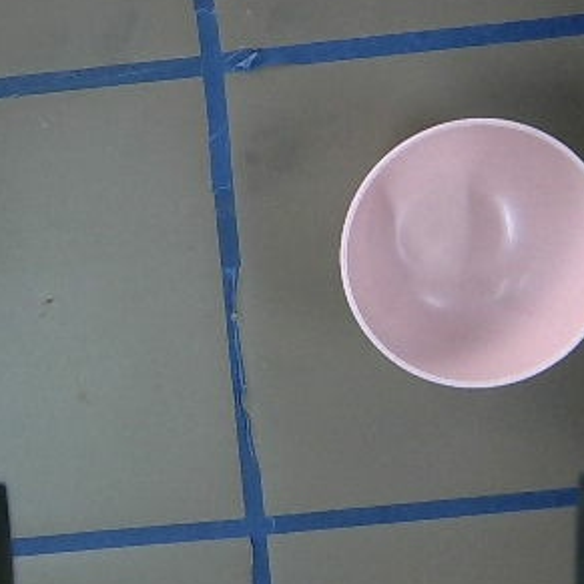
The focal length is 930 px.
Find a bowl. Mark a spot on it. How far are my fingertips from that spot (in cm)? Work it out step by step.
Where the fingertips would meet: pixel (288, 501), depth: about 16.0 cm
Bowl: pixel (480, 231), depth: about 44.8 cm
Forward = object depth - fingertip depth = 44.8 - 16.0 = 28.8 cm
Right of the fingertips: about 11.4 cm
Down from the fingertips: about -2.6 cm
Total distance = sqrt(forward^2 + right^2 + down^2) = sqrt(28.8^2 + 11.4^2 + (-2.6)^2) = 31.1 cm
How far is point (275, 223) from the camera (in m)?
0.456
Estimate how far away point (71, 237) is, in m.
0.457
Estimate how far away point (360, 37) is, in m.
0.443
